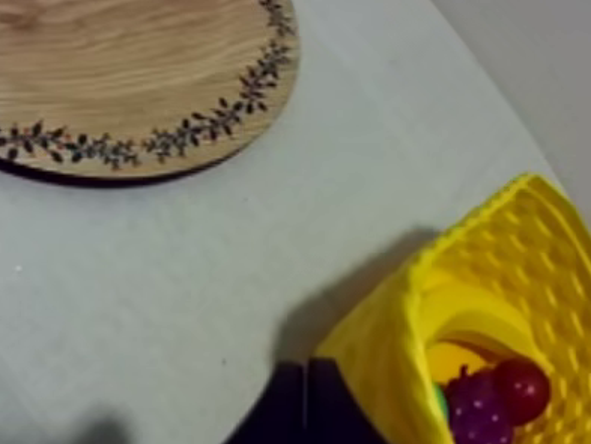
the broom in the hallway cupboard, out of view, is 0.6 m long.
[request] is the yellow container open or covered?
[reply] open at the top
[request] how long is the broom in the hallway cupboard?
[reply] the broom is 0.6 m long.
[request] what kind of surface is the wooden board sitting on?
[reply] a plain whitish tabletop
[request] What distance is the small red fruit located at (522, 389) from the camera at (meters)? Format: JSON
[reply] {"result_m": 0.352}
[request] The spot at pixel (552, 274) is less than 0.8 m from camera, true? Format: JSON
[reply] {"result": true}
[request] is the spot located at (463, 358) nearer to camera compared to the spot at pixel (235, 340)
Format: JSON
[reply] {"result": false}
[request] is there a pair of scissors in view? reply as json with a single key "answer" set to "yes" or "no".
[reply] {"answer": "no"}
